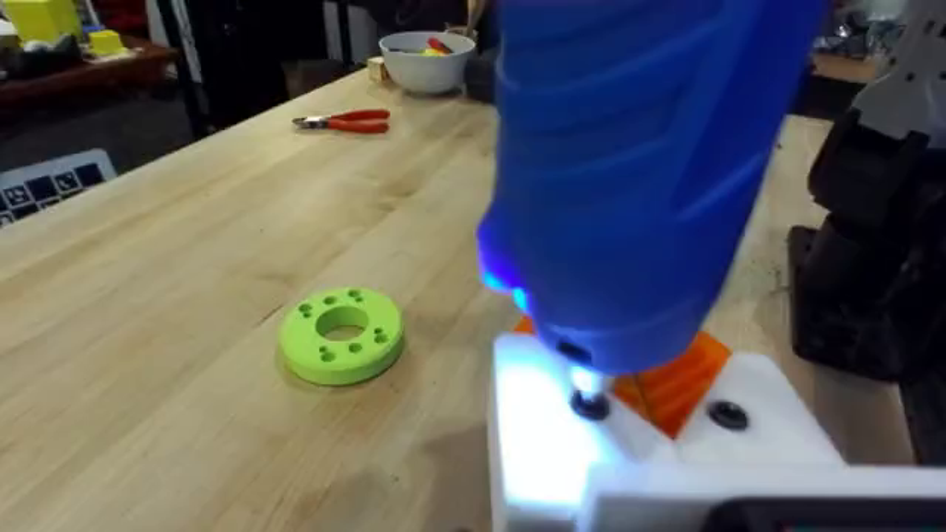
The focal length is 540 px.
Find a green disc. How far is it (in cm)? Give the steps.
Position in the image: (336, 362)
Edge pixels: (280, 336), (402, 336)
Size in the image = 402 - 280 = 122 px
Physical size: about 8.7 cm
Depth = focal length * physical size / size in the image = 540 * 8.7 / 122 = 38.5 cm
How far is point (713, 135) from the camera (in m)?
0.095
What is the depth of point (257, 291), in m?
0.452
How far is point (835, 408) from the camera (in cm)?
37.1
